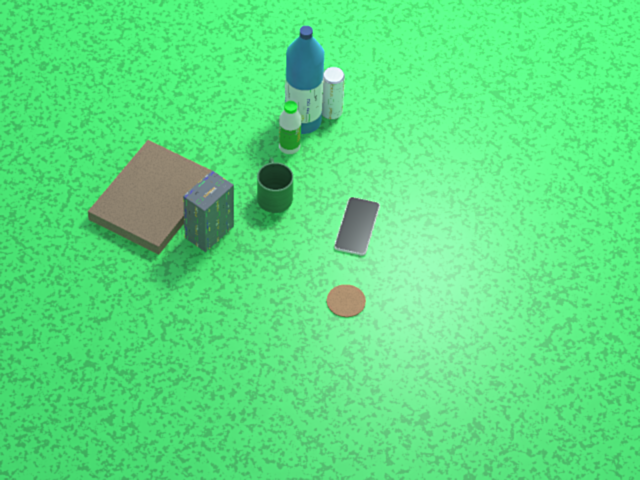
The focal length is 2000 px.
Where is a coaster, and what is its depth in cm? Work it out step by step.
Pixel: (346, 300)
Endpoints: (327, 300), (365, 300)
Size in the image = 365 − 327 = 38 px
Physical size ≈ 8.4 cm
Depth = focal length × physical size / size in the image = 2000 × 8.4 / 38 = 442.1 cm
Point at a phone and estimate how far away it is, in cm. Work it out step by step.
Pixel: (357, 226)
Endpoints: (341, 221), (372, 230)
Size in the image = √((372 − 341)² + (230 − 221)²) = 32 px
Physical size ≈ 7.6 cm
Depth = focal length × physical size / size in the image = 2000 × 7.6 / 32 = 475.0 cm
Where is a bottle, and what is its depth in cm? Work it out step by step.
Pixel: (305, 78)
Endpoints: (285, 78), (322, 80)
Size in the image = √((322 − 285)² + (80 − 78)²) = 37 px
Physical size ≈ 8.5 cm
Depth = focal length × physical size / size in the image = 2000 × 8.5 / 37 = 459.5 cm
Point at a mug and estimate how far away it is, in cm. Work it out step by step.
Pixel: (275, 187)
Endpoints: (275, 162), (275, 212)
Size in the image = 212 − 162 = 50 px
Physical size ≈ 11.5 cm
Depth = focal length × physical size / size in the image = 2000 × 11.5 / 50 = 460.0 cm
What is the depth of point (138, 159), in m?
4.613
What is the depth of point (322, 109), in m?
4.734
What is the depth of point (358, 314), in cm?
441.1
